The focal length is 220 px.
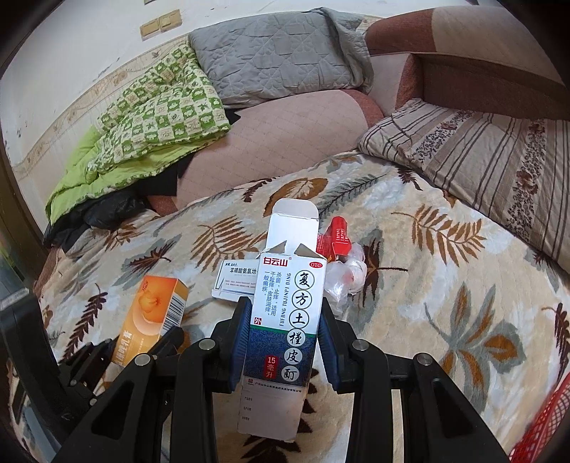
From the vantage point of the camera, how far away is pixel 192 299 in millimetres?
282

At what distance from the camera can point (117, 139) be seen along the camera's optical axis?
0.46 m

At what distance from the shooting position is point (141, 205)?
53.2 centimetres

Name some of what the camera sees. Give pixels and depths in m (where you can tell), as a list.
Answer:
- pink bolster [278,142]: 0.547 m
- striped pillow [481,167]
- grey pillow [278,53]
- basket [538,435]
- green checked quilt [157,121]: 0.450 m

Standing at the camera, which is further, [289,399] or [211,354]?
[289,399]

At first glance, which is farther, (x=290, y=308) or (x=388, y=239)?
(x=388, y=239)

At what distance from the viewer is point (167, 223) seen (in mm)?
498

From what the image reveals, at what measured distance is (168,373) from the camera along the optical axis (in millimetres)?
62

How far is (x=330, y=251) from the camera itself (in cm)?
25.2

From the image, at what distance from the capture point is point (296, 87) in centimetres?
57.2

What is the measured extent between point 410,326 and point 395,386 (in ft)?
0.52

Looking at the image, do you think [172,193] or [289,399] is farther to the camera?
[172,193]

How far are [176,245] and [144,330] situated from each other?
0.880 feet

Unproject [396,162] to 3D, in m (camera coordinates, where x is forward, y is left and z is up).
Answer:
(0.453, -0.281, 0.203)

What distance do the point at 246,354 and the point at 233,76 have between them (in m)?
0.69

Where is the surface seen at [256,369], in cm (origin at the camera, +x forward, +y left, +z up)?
(9.8, 1.3, -6.2)

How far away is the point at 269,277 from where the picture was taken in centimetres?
10.8

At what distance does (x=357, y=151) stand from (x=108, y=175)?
73.4 cm
